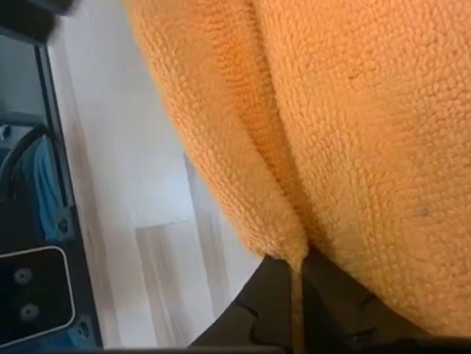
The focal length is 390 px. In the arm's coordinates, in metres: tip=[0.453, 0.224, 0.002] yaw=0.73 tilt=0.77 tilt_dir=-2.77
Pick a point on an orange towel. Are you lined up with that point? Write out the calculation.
Orange towel: at (285, 238)
Spot straight below the gripper: (289, 260)
Gap right in the image: about 0.008 m
Gap up in the image: about 0.010 m
Image right, in the arm's axes = (cos(yaw), sin(yaw)) = (cos(0.73), sin(0.73)) = (0.745, 0.667)
Image up, in the arm's axes = (-sin(yaw), cos(yaw)) = (-0.667, 0.745)
Move = gap right * image right + gap up * image up = 0.008 * (0.745, 0.667) + 0.010 * (-0.667, 0.745) = (-0.001, 0.013) m
Goal = tip + move = (0.453, 0.224) + (-0.001, 0.013) = (0.452, 0.237) m
Length of the move = sqrt((-0.001)^2 + 0.013^2) = 0.013 m
Lined up (within 0.02 m)? 0.013 < 0.02, so yes
